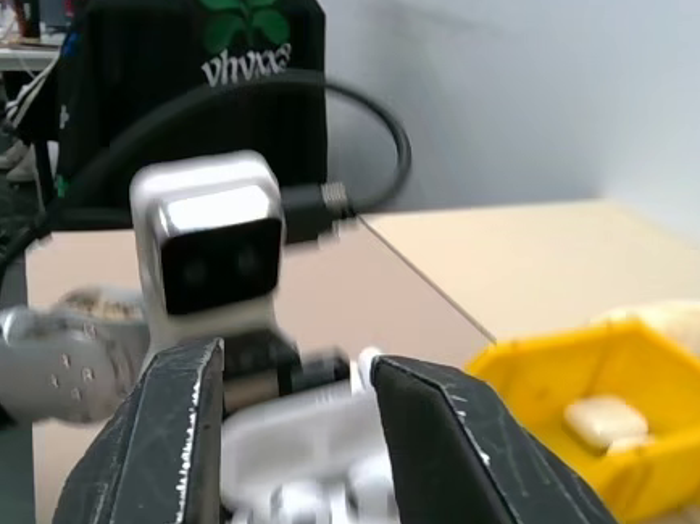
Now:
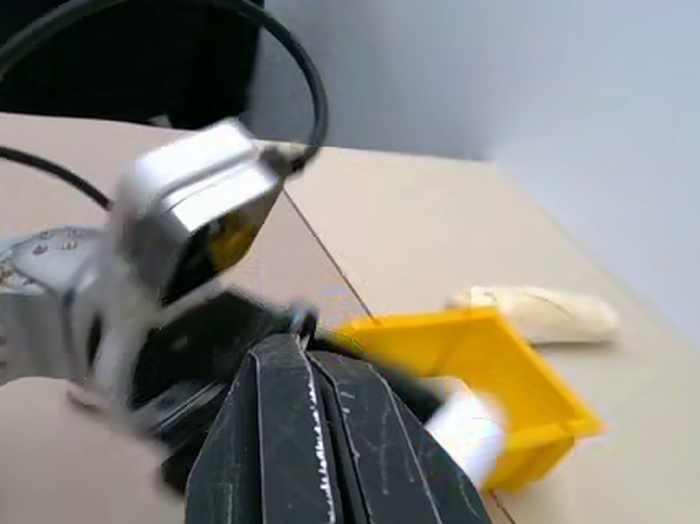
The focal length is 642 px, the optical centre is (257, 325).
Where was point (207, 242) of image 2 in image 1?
moved
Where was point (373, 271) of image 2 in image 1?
[503, 313]
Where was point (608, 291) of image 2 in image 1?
out of view
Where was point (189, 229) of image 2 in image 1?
moved
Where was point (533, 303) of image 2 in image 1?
[687, 318]
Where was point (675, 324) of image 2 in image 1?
out of view
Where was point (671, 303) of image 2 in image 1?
out of view
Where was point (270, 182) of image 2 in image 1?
moved
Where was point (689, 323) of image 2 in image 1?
out of view
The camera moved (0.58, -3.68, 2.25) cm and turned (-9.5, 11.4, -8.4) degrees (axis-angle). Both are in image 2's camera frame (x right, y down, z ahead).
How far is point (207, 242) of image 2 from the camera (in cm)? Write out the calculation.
In image 1: it moved, so can't triangulate
Depth ≈ 18.8 cm
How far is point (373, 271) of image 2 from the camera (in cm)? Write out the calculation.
In image 1: (503, 313)
Lens distortion: small
With the camera's turn undone = (503, 313) rotated by (9.5, -11.4, 8.4) degrees = (374, 235)
Parallax in y = 235 − 271 = -36 px
Pixels from centre = 235 − 325 = -90 px
Depth = (focal length × move down − pixels from centre × move ahead) ÷ parallax = (642 × (-3.68) − (-90) × 2.25) ÷ (-36) = (-2362.56 − (-202.5)) ÷ (-36) = -2160.06 ÷ (-36) = 60.0 cm
